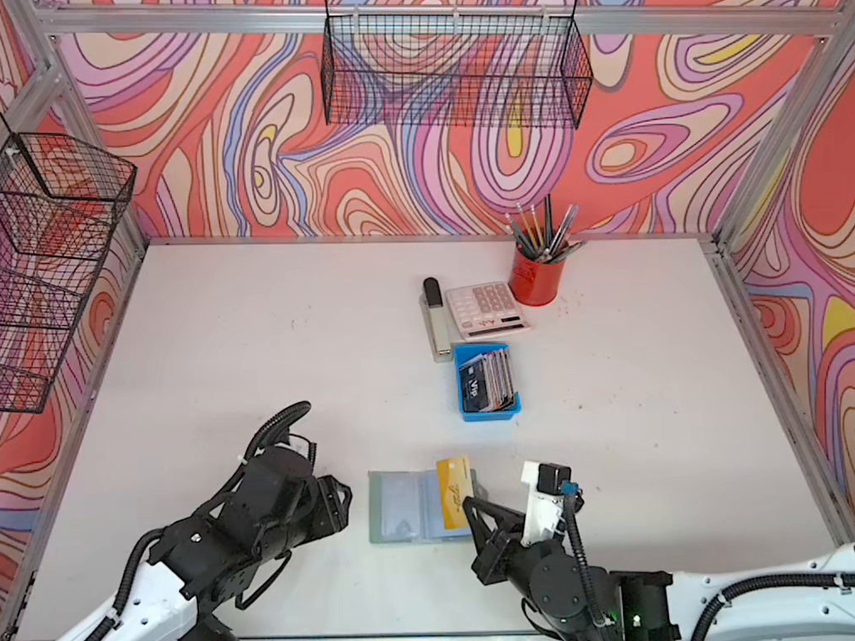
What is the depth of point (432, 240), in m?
1.28
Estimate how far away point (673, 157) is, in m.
1.15
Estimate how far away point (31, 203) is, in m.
0.78
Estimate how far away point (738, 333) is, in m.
1.10
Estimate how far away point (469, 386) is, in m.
1.00
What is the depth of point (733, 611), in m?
0.53
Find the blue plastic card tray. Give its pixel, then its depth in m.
(464, 353), 1.030 m
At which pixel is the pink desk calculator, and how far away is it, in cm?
(486, 310), 110.4 cm
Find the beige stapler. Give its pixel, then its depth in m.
(433, 295), 1.083 m
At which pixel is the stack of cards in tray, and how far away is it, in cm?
(488, 387), 97.3 cm
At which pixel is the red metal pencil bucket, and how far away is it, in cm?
(536, 282), 110.7 cm
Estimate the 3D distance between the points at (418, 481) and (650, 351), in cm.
47.1
